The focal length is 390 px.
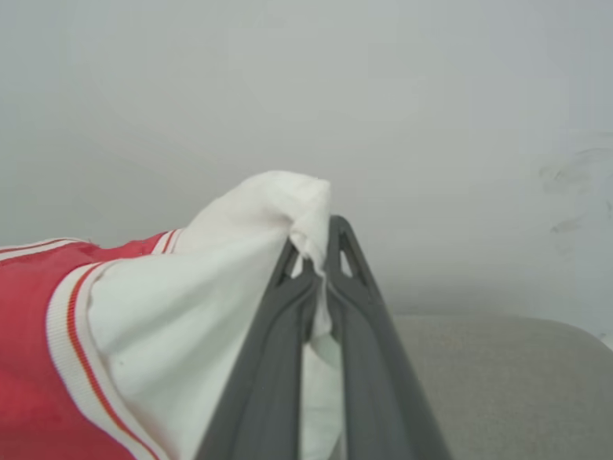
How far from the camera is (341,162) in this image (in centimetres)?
49.8

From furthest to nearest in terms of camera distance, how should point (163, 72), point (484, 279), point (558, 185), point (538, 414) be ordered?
point (484, 279) → point (558, 185) → point (163, 72) → point (538, 414)

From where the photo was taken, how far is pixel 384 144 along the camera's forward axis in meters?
0.482

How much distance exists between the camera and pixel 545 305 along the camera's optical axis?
2.141 feet

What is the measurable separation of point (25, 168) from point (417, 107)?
0.522 m

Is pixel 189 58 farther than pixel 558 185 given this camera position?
No

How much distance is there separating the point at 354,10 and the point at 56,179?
0.446 metres

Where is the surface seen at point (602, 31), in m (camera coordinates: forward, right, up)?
(0.394, 0.331, 0.222)

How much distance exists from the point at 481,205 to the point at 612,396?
264mm

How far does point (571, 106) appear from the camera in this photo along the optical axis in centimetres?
44.6

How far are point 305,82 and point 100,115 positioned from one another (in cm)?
25.7

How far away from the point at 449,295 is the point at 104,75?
1.948 ft

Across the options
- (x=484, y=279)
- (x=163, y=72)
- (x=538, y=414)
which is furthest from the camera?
(x=484, y=279)

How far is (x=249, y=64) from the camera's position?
1.403 ft

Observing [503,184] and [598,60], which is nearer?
[598,60]

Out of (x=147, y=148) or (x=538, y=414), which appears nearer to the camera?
(x=538, y=414)

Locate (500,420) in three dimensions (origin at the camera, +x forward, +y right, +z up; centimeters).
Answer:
(36.4, 18.4, -18.1)

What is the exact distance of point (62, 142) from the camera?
0.489 m

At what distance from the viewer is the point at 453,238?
0.570m

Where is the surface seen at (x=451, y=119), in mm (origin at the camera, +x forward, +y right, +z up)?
(461, 180, 137)

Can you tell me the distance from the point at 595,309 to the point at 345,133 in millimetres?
561

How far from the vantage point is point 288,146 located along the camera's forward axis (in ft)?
1.594

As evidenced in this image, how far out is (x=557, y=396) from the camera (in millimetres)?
384
